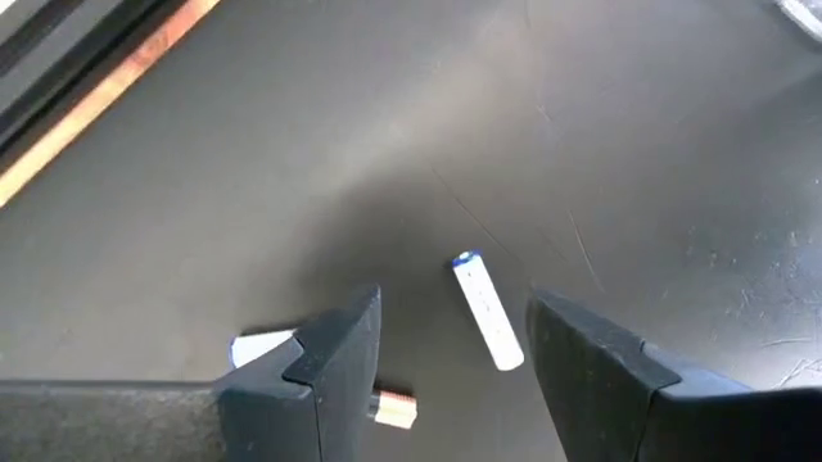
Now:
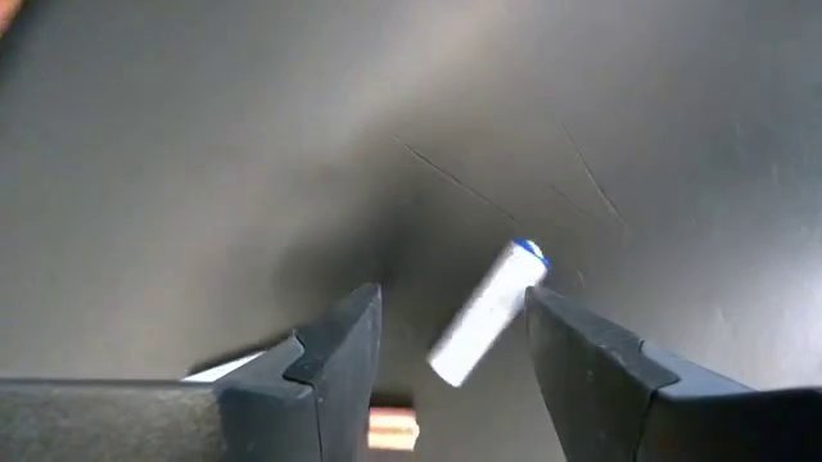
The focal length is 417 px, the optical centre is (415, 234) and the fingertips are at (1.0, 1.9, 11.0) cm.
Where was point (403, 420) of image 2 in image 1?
[404, 405]
